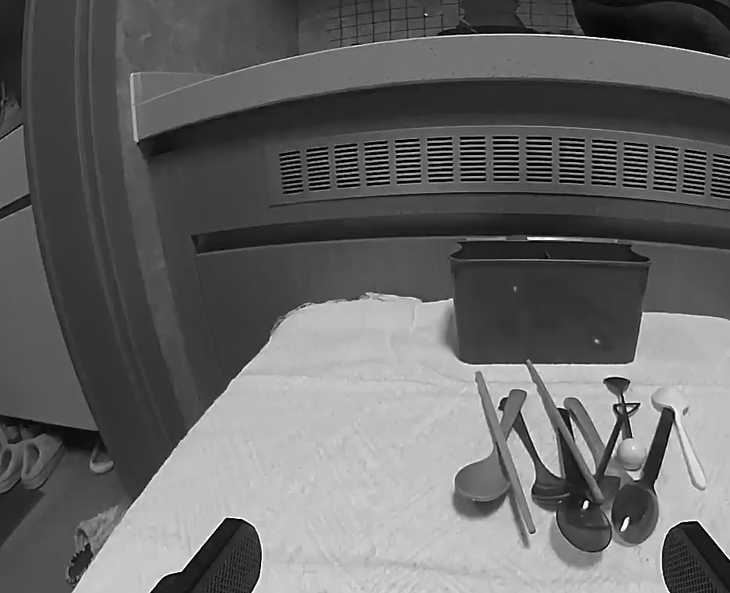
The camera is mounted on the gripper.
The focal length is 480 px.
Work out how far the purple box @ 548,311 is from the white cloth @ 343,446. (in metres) about 0.219 meters
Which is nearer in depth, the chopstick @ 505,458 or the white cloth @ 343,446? the chopstick
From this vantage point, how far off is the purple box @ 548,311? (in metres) about 0.410 meters
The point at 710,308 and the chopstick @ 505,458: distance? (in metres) about 0.403 meters
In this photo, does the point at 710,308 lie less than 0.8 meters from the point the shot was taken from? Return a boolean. true
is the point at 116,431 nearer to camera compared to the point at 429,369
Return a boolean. false
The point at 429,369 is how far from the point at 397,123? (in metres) about 0.292 meters
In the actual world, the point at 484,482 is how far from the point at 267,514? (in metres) about 0.145 meters
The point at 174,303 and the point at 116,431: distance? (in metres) about 0.226 meters
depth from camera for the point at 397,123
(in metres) about 0.537 meters
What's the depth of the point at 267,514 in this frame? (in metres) about 0.287 meters
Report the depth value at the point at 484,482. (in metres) about 0.272 meters
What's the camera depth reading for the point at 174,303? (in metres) about 0.713 meters
